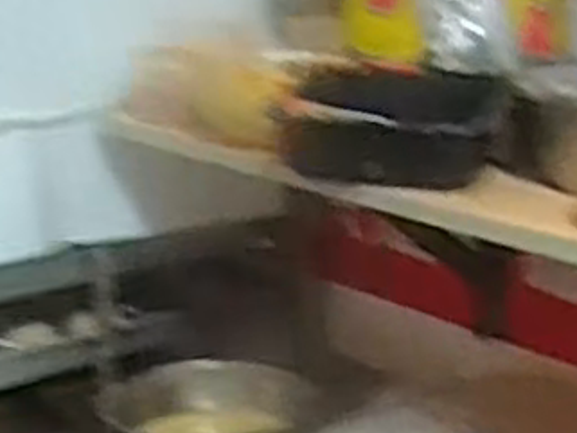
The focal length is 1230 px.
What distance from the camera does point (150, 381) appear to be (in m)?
1.426

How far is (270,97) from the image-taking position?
1.085m

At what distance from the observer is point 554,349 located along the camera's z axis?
1388mm

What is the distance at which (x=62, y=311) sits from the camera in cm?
162.5

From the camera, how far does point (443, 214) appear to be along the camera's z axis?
3.112ft

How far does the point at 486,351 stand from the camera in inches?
58.79

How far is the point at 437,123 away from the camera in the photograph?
1042 millimetres

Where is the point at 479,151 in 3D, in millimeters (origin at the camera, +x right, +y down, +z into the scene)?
(174, -59, 1110)

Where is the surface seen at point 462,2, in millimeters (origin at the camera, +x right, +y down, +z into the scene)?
(163, -199, 1140)

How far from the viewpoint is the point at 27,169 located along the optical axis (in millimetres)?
1402

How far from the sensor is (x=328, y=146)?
1019 mm

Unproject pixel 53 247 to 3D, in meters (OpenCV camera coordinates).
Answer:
(-0.272, 0.036, 1.456)

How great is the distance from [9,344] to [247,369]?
11.38 inches

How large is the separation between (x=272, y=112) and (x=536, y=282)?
0.475m

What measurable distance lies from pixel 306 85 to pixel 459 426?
37.0 cm
